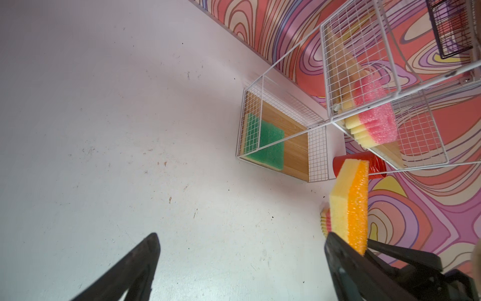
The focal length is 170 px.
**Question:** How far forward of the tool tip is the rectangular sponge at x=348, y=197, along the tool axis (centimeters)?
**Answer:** 5.0

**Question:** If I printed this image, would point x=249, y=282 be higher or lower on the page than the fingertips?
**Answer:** lower

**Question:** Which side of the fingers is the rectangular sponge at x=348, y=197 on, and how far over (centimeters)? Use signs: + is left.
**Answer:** -9.3

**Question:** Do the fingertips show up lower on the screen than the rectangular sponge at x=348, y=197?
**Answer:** yes

